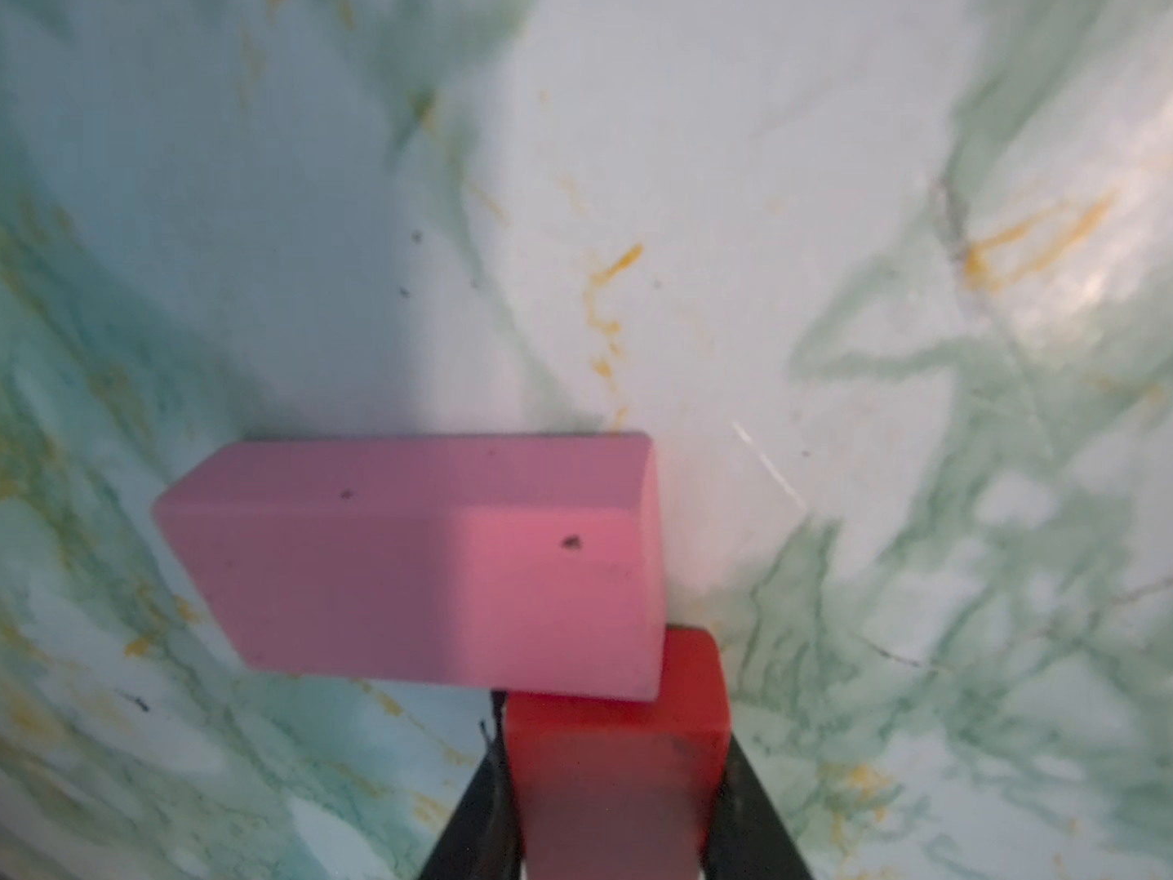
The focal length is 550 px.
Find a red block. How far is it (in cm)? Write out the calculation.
Location: (615, 768)
Edge pixels: (516, 803), (722, 771)
Apparent size = sqrt((722 - 516)^2 + (803 - 771)^2) = 208 px
True size ≈ 2.9 cm
Distance from the camera = focal length * true size / apparent size = 550 * 2.9 / 208 = 7.7 cm
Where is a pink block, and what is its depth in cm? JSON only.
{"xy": [457, 561], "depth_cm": 6.1}
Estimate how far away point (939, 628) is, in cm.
7.6
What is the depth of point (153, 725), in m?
0.125
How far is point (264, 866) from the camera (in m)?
0.157
